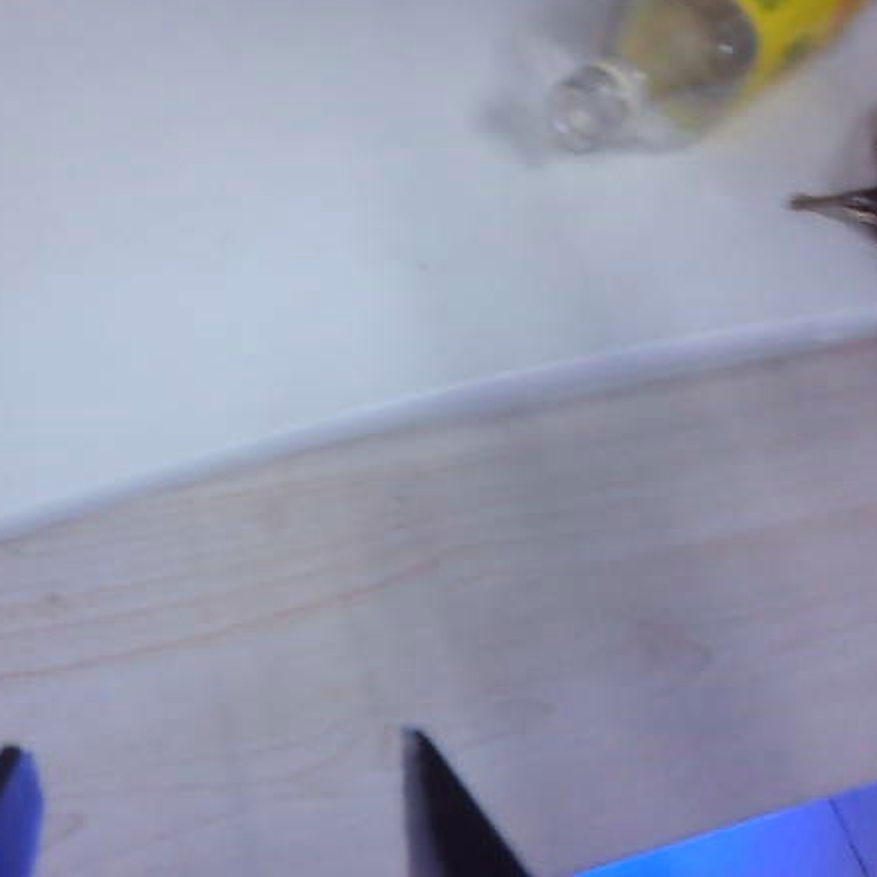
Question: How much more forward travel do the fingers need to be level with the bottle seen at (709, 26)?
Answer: 0.301 metres

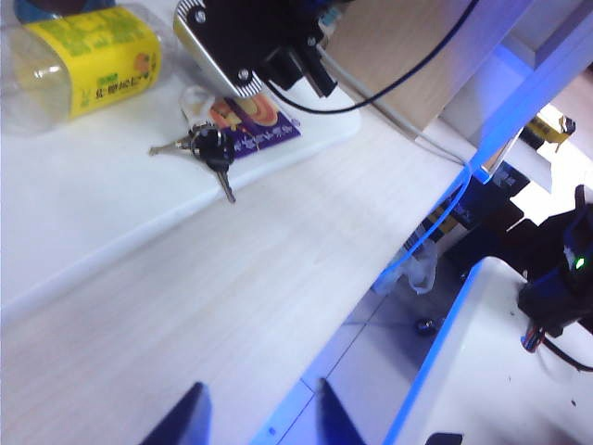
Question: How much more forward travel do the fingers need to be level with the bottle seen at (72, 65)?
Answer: 0.227 metres

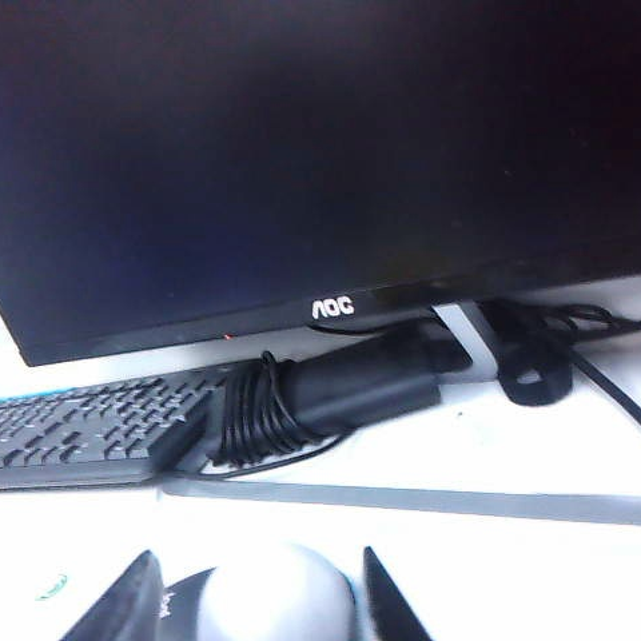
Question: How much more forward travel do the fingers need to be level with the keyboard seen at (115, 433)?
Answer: 0.251 metres

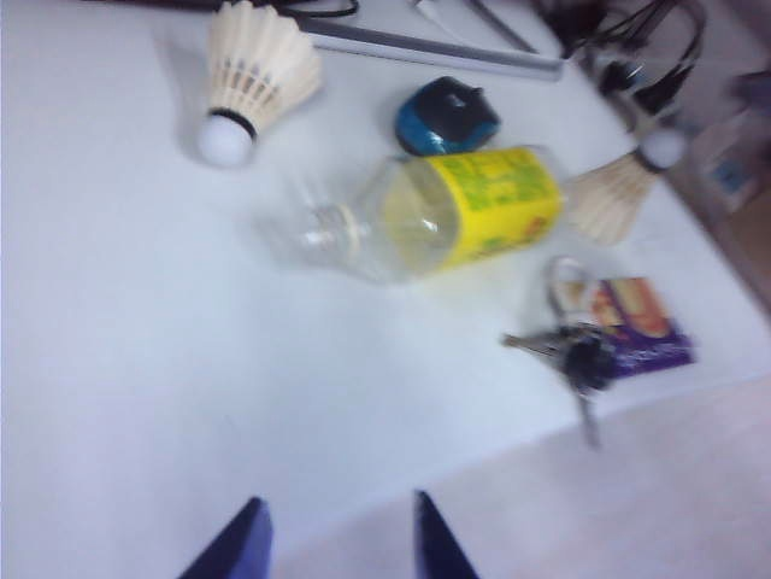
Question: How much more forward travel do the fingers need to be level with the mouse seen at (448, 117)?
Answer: 0.302 metres

